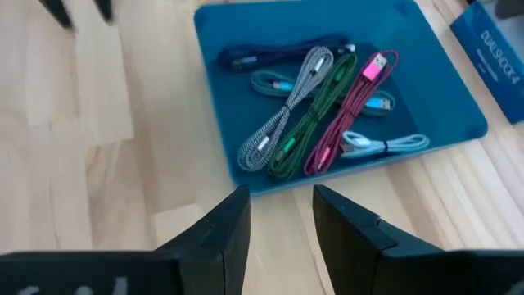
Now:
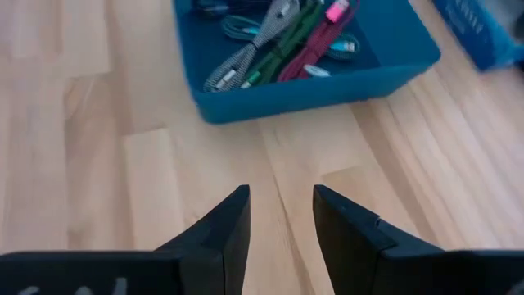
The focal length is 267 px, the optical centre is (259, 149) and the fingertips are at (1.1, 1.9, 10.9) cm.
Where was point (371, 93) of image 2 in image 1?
[408, 156]
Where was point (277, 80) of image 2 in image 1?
[314, 149]
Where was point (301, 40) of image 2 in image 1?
[336, 100]
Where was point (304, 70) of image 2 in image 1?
[341, 137]
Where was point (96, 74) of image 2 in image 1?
[120, 140]
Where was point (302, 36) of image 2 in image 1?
[337, 95]
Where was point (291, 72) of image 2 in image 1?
[328, 138]
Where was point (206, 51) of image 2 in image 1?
[236, 110]
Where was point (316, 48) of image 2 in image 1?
[352, 109]
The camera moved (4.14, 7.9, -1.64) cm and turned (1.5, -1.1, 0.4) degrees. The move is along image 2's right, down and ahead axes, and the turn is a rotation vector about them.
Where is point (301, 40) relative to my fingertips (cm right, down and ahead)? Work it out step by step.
In image 1: (336, 100)
Lens distortion: small
Corrected for the turn = (336, 100) rotated by (-1.5, 1.1, -0.4) degrees = (341, 106)
Shift in y = 106 − 40 = 66 px
Pixels from centre = 106 − 149 = -43 px
Depth = (focal length × move down − pixels from centre × move ahead) ÷ shift = (267 × 7.9 − (-43) × (-1.64)) ÷ 66 = (2109.3 − 70.52) ÷ 66 = 2038.78 ÷ 66 = 30.9 cm
Right of the camera = (x − centre x) × depth ÷ focal length = (301 − 259) × 30.9 ÷ 267 = 4.9 cm
Down from the camera = (y − centre y) × depth ÷ focal length = (40 − 149) × 30.9 ÷ 267 = -12.6 cm
From the fingertips = (right, down, depth) − fingertips = (4.9, -12.6, 30.9) − (1.1, 1.9, 10.9) = (3.8, -14.5, 20.0) cm
If I closed now, would that point be between the fingertips? no
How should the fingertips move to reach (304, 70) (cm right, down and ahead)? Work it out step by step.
In image 1: (341, 137)
Lens distortion: small
Corrected for the turn = (341, 137) rotated by (-1.5, 1.1, -0.4) degrees = (347, 143)
Shift in y = 143 − 70 = 73 px
Pixels from centre = 143 − 149 = -6 px
Depth = (focal length × move down − pixels from centre × move ahead) ÷ shift = (267 × 7.9 − (-6) × (-1.64)) ÷ 73 = (2109.3 − 9.84) ÷ 73 = 2099.46 ÷ 73 = 28.8 cm
Right of the camera = (x − centre x) × depth ÷ focal length = (304 − 259) × 28.8 ÷ 267 = 4.9 cm
Down from the camera = (y − centre y) × depth ÷ focal length = (70 − 149) × 28.8 ÷ 267 = -8.5 cm
From the fingertips = (right, down, depth) − fingertips = (4.9, -8.5, 28.8) − (1.1, 1.9, 10.9) = (3.8, -10.4, 17.9) cm
If I closed now, would that point be between the fingertips? no
